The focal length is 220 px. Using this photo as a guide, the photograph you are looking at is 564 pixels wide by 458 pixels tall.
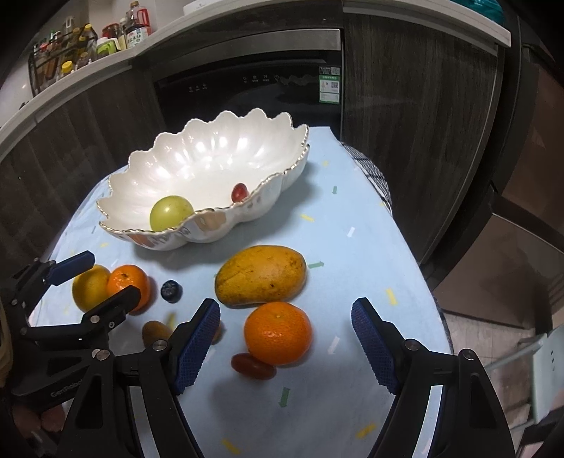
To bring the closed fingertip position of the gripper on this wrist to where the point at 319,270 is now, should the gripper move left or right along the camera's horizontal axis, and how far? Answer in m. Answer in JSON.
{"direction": "right", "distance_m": 0.029}

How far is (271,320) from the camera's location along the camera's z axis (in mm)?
130

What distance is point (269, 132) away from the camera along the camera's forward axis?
30.0 cm

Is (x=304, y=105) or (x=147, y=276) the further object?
(x=304, y=105)

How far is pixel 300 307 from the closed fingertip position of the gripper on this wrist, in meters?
0.045

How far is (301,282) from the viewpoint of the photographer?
165 mm

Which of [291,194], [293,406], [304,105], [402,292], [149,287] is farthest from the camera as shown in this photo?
[304,105]

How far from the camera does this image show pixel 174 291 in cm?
18.0

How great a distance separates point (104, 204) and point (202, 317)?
235 mm

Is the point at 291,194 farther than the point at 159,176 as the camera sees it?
No

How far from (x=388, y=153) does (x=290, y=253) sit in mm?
405

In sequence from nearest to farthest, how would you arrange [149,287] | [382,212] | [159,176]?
[149,287]
[382,212]
[159,176]

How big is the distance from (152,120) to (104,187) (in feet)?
1.269

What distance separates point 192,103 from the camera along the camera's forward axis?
503mm

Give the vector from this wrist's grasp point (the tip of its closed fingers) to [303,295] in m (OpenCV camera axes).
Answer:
(0.014, 0.007, 0.047)

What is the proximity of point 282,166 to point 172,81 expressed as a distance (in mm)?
541

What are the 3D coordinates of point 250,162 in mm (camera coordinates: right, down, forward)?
(-54, -122, 313)

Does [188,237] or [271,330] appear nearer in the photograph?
[271,330]

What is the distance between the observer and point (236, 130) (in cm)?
32.5

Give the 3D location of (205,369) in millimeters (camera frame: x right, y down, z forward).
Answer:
(-62, 99, 141)

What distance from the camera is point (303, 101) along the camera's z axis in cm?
41.0

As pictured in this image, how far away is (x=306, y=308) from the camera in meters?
0.169

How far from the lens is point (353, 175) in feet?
0.882

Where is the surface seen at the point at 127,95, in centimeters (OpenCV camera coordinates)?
(-50.8, -47.5, 43.2)

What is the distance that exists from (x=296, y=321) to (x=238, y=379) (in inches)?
2.64

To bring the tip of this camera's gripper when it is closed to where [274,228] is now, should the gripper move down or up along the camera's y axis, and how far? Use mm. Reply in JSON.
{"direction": "up", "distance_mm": 52}

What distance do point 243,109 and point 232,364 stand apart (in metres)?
0.555
